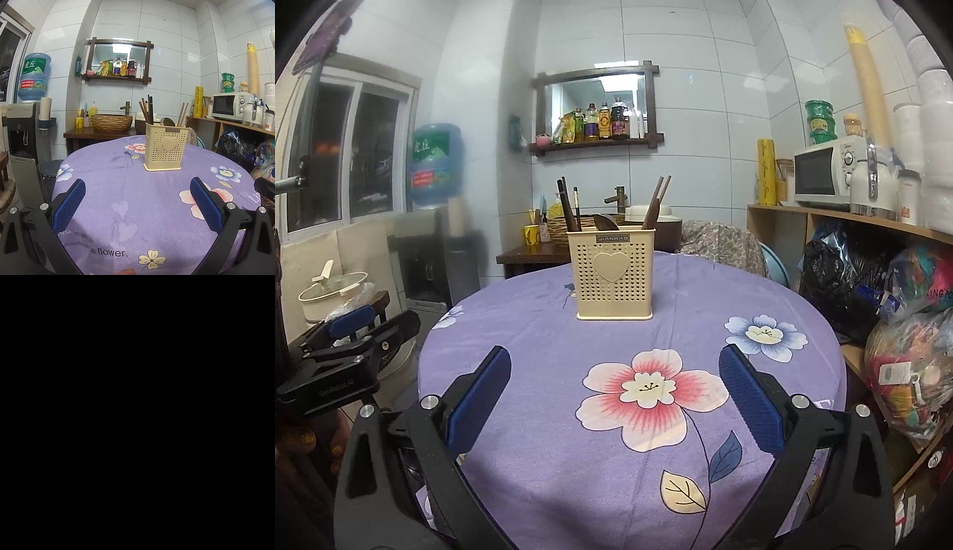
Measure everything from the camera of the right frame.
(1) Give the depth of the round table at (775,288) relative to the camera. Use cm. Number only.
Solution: 53
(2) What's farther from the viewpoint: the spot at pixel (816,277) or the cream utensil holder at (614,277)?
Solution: spot at pixel (816,277)
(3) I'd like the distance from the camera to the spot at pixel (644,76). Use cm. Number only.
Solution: 122
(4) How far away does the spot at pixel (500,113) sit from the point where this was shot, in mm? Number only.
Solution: 1028
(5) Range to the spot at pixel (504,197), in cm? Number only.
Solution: 117
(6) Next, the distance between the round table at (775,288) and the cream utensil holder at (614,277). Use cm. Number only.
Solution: 40
